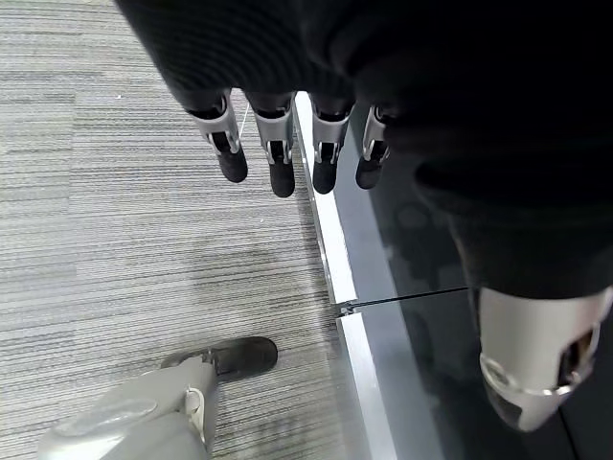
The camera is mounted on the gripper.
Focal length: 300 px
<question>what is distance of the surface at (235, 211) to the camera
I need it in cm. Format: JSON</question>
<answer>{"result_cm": 59.4}</answer>
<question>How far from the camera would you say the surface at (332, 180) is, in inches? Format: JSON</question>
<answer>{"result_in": 7.5}</answer>
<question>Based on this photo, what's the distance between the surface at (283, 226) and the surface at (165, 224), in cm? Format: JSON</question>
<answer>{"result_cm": 21.8}</answer>
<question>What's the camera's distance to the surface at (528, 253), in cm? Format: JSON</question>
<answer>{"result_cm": 6.0}</answer>
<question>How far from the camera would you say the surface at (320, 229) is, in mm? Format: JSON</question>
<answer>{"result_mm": 470}</answer>
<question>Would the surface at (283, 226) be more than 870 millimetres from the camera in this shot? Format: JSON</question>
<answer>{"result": false}</answer>
